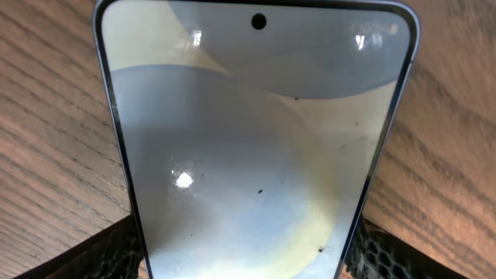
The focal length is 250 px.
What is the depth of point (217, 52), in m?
0.06
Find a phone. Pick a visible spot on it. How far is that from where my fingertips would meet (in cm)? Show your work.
Where the fingertips would meet: pixel (246, 229), depth ≈ 9.5 cm
Phone: pixel (253, 84), depth ≈ 6.7 cm
Ahead = object depth − fingertip depth = 6.7 − 9.5 = -2.8 cm
Right of the fingertips ≈ 0.2 cm
Down from the fingertips ≈ -4.8 cm
Distance = √(ahead² + right² + down²) = √((-2.8)² + 0.2² + (-4.8)²) = 5.6 cm
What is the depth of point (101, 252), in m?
0.07
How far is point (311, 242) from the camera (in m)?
0.09
